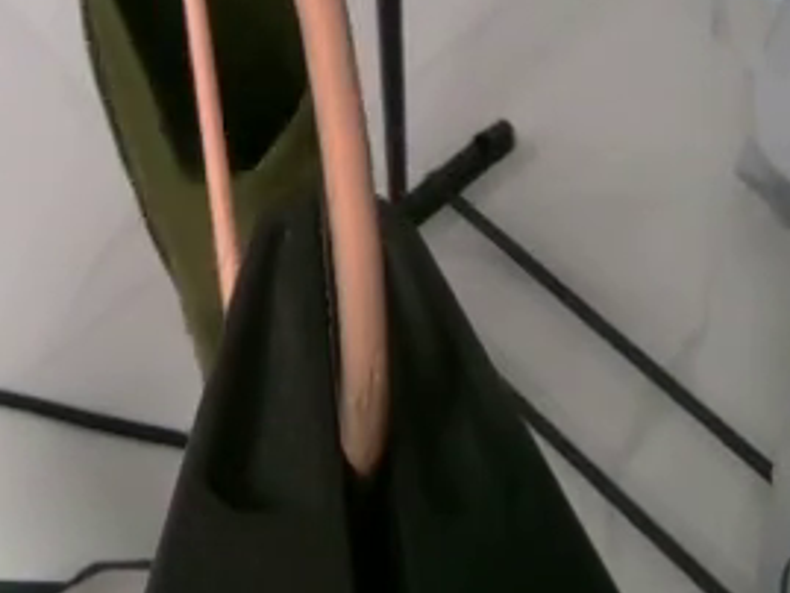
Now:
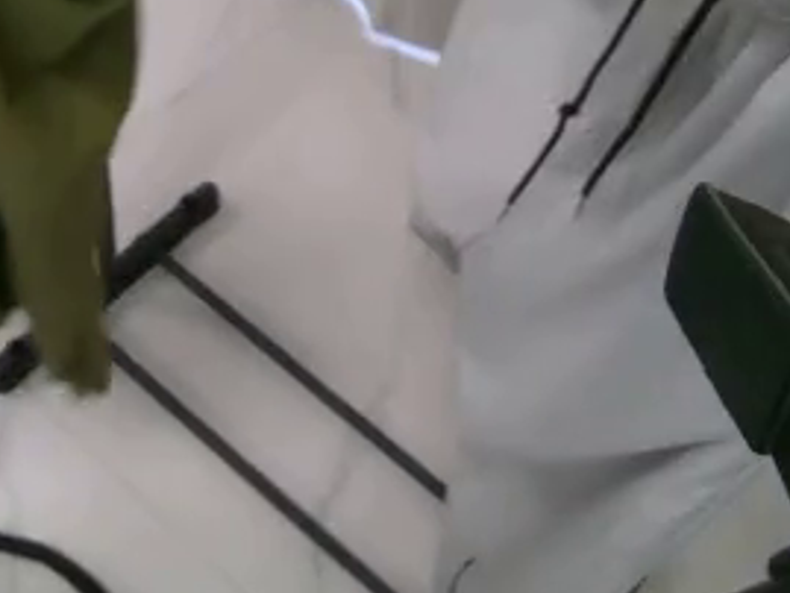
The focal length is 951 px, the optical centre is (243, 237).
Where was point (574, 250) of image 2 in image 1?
out of view
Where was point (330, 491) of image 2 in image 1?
[623, 447]
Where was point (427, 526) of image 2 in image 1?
[747, 504]
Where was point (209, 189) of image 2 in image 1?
[504, 127]
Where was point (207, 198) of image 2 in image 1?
[501, 136]
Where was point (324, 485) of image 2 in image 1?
[617, 440]
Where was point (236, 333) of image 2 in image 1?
[528, 279]
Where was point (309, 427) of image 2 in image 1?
[606, 381]
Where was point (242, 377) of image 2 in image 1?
[533, 325]
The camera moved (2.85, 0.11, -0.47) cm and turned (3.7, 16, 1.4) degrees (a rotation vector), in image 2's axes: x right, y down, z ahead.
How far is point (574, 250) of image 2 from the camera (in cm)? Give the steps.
In image 1: out of view, so can't triangulate
Depth by eye ≈ 49.8 cm
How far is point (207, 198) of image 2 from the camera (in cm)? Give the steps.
In image 1: (501, 136)
Lens distortion: small
Without the rotation = (501, 136) rotated by (-3.7, -16, -1.4) degrees = (227, 198)
Disparity in x = 227 - 207 = 20 px
Pixels from centre = 227 - 243 = -16 px
Depth = (focal length · move right - pixels from centre · move ahead) / disparity = (951 · 2.85 - (-16) · (-0.47)) / 20 = (2710.35 - 7.52) / 20 = 2702.83 / 20 = 135.1 cm
